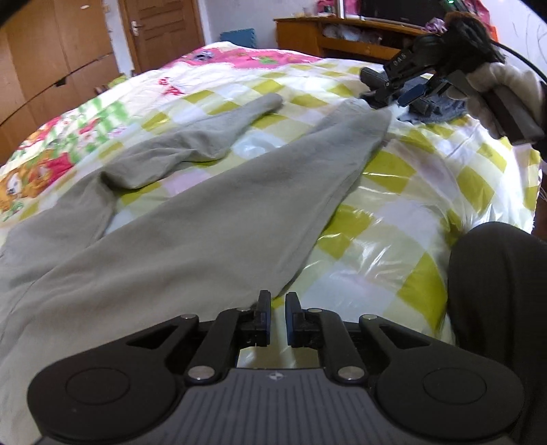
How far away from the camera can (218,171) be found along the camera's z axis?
311 millimetres

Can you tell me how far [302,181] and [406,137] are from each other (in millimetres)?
185

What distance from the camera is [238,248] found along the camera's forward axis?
0.21 m

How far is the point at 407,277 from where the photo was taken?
17.6 cm

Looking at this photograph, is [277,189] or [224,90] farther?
[224,90]

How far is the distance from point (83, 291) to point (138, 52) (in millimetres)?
2875

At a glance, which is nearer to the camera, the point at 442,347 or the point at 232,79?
the point at 442,347

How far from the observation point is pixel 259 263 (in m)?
0.20

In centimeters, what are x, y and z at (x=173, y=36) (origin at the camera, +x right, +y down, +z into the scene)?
(-111.0, -221.6, 200.1)

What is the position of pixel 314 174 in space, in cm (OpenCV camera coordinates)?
(4.2, -6.4, 25.8)

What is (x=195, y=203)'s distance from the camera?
239mm

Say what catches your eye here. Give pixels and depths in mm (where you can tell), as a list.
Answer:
- grey-green soft cotton pants (191, 219): 233 mm
- white glove (527, 88)
- wooden desk (328, 34): 1081 mm

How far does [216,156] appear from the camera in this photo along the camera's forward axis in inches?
12.97

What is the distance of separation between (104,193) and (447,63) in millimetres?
439

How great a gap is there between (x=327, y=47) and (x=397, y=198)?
136.4cm

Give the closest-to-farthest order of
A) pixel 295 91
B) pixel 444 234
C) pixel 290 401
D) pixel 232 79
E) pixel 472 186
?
1. pixel 290 401
2. pixel 444 234
3. pixel 472 186
4. pixel 295 91
5. pixel 232 79

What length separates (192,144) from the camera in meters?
0.34

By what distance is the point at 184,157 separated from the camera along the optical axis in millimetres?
336
